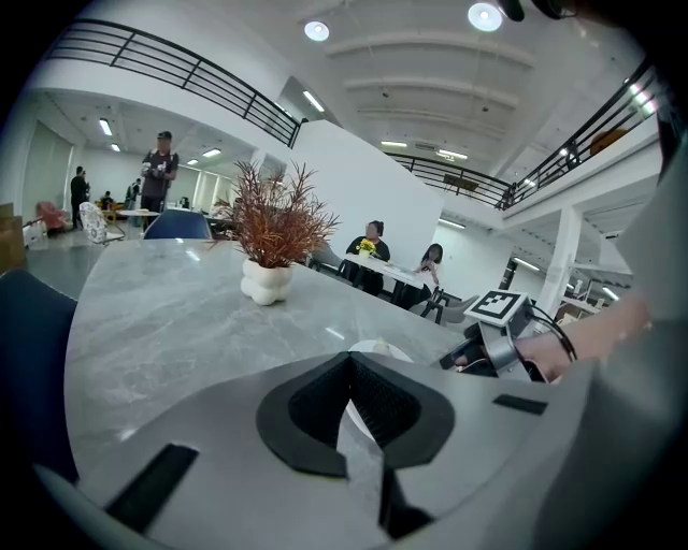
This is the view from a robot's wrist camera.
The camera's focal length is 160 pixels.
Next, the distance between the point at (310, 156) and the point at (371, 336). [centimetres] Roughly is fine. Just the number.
470
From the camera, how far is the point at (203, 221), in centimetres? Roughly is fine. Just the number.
83
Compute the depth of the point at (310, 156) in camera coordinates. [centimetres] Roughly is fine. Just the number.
361
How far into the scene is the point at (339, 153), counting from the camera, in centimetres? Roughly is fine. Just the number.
327
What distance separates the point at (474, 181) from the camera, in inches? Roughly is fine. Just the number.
140
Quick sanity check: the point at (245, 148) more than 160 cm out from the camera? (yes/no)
yes
